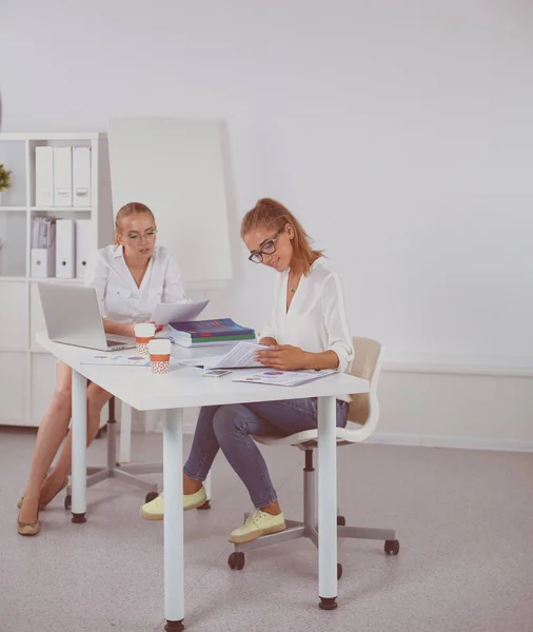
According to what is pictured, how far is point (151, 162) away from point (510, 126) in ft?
6.39

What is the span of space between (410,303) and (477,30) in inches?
59.7

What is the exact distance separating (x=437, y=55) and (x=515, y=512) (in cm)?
250

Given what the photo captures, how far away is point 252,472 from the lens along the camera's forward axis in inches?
115

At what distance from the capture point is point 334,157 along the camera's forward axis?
16.4 feet

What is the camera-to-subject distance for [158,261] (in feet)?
13.1

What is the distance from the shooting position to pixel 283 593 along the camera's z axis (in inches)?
112

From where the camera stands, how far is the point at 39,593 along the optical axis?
2.82 metres

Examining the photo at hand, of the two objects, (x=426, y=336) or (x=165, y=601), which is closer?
(x=165, y=601)

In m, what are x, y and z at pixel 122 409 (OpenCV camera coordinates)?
(-0.70, 0.45, 4.33)

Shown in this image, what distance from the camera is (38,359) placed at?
502cm

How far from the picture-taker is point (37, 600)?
2766mm

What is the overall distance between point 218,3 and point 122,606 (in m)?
3.52

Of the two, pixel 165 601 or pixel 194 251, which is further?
pixel 194 251

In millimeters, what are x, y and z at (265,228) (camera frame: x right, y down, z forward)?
(-2, -301, 3047)

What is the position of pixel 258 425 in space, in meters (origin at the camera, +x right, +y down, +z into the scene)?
(-0.03, 0.36, 2.94)

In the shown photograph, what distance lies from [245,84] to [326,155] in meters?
0.61

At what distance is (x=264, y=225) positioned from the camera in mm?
3047

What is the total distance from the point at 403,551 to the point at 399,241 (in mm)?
2136

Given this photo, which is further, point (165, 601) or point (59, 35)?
point (59, 35)

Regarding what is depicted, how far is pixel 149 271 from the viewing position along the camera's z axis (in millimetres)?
3936
